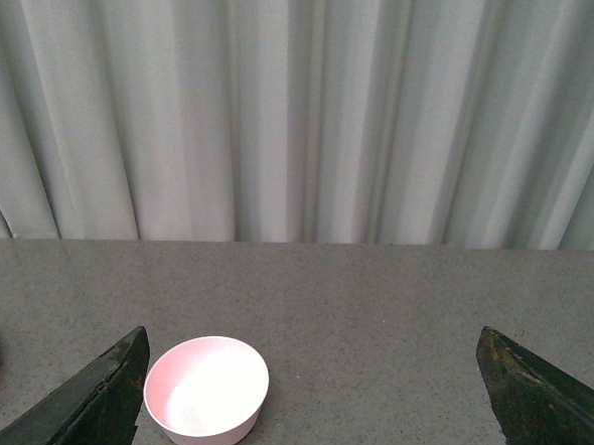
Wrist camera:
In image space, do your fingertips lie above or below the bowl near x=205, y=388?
above

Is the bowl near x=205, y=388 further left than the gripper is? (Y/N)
Y

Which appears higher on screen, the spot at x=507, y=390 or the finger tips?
the finger tips

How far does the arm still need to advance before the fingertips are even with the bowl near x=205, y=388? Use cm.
22.7 cm

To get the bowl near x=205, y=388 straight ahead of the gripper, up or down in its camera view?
down

